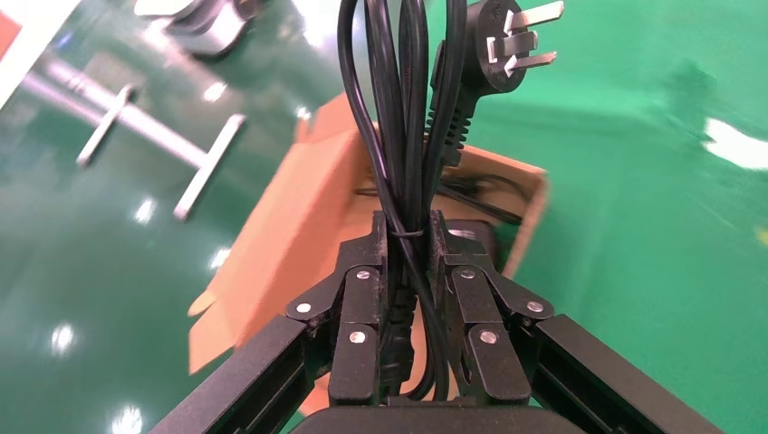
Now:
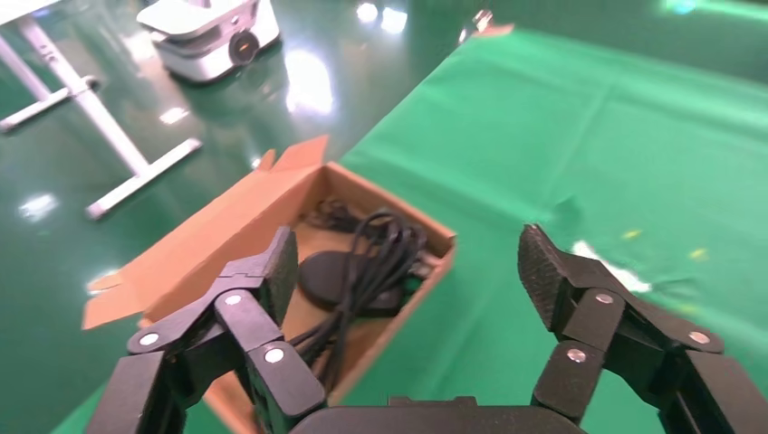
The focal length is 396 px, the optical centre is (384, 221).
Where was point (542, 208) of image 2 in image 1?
[646, 86]
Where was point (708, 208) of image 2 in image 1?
out of view
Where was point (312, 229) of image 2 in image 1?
[372, 198]
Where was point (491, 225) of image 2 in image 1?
[583, 132]
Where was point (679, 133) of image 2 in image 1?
out of view
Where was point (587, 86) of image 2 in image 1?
out of view
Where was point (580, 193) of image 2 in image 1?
[698, 51]
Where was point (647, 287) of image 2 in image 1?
out of view
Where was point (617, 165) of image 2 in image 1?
out of view
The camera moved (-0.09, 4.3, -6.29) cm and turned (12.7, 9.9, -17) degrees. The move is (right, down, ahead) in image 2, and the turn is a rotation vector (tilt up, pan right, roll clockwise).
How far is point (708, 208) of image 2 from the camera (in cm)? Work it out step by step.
Match in image 1: out of view, so can't triangulate
Estimated depth ≈ 43.6 cm
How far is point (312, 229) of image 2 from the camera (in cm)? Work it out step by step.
Match in image 1: (372, 198)
Lens distortion: small
Without the rotation = (372, 198) rotated by (-12.7, -9.9, 17) degrees = (297, 273)
Disparity in y = 273 − 229 = 44 px
Pixels from centre = 273 − 221 = 52 px
Depth = (focal length × move down − pixels from centre × move ahead) / disparity = (396 × 4.3 − 52 × (-6.29)) / 44 = (1702.8 − (-327.08)) / 44 = 2029.88 / 44 = 46.1 cm
